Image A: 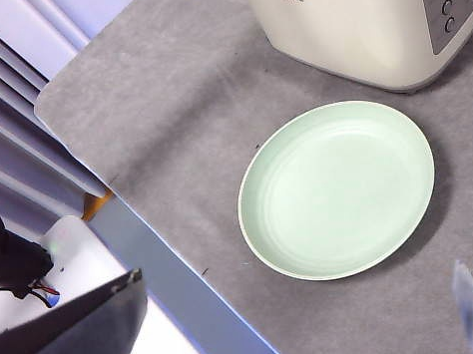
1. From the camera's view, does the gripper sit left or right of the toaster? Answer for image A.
left
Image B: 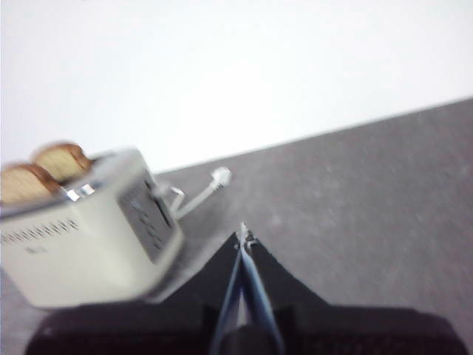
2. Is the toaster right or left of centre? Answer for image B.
left
